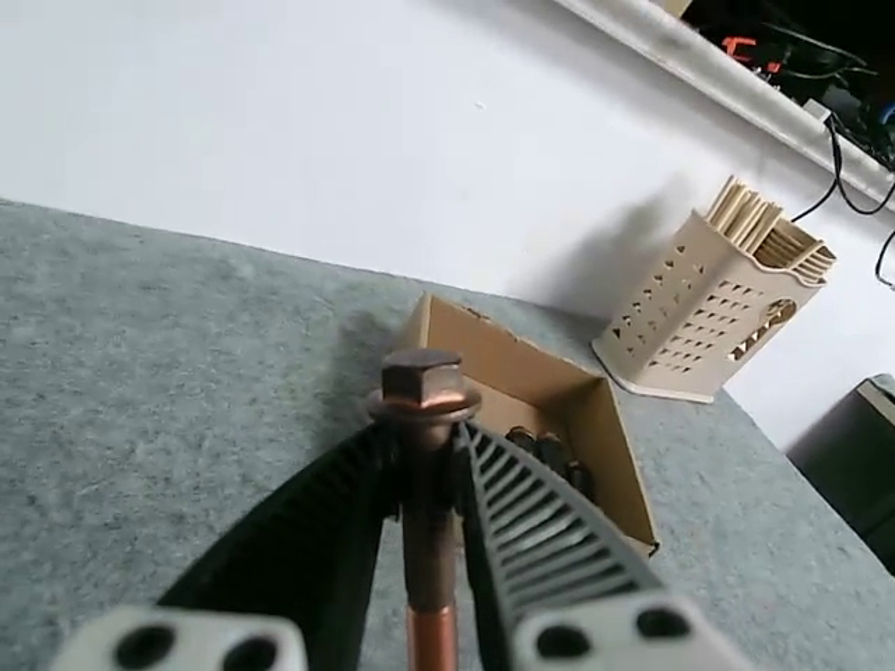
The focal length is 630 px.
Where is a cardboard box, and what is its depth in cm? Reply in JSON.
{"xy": [536, 390], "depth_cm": 46.8}
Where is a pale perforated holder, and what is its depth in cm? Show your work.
Location: (706, 306)
Edges: (646, 393), (751, 256)
Apparent span = sqrt((751 - 646)**2 + (393 - 256)**2) = 173 px
Real span ~ 15.6 cm
Distance = focal length * real span / apparent span = 630 * 15.6 / 173 = 56.8 cm
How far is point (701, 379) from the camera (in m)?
0.609
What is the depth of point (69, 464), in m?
0.268
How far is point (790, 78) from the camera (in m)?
0.556
